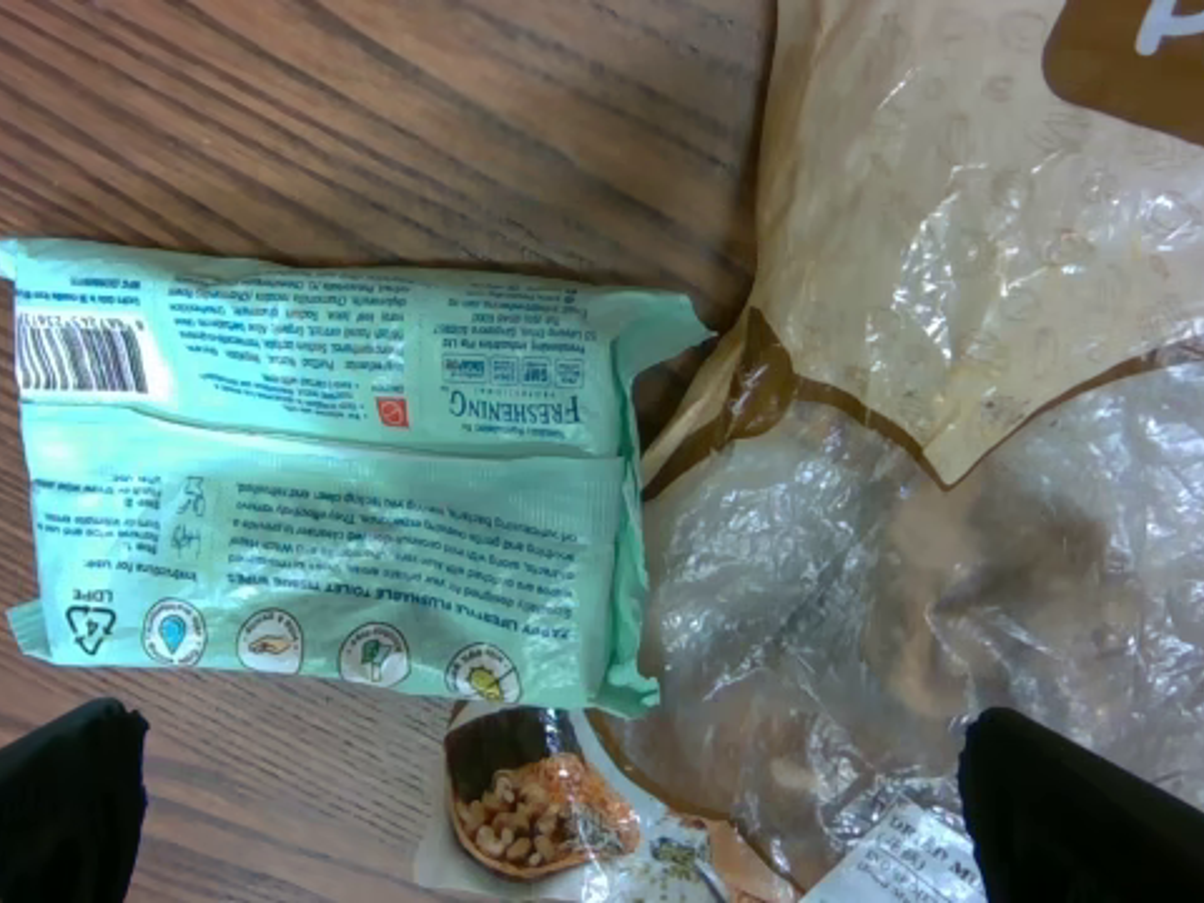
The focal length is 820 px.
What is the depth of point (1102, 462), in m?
0.109
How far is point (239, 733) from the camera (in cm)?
18.3
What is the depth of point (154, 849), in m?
0.195
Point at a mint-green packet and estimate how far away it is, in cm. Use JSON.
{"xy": [332, 442], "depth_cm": 13.3}
